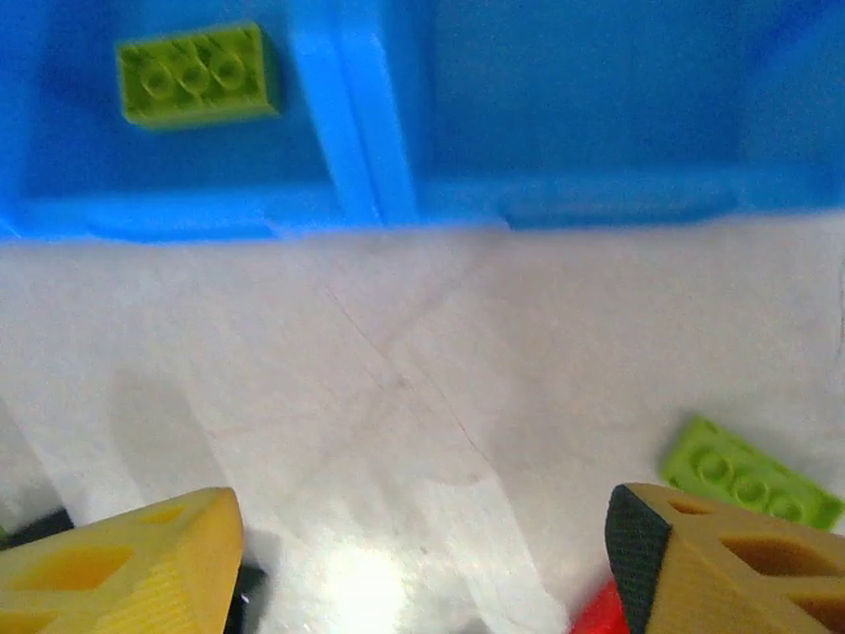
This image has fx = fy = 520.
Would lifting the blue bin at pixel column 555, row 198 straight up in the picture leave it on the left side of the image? No
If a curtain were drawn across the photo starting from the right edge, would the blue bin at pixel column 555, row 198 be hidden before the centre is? Yes
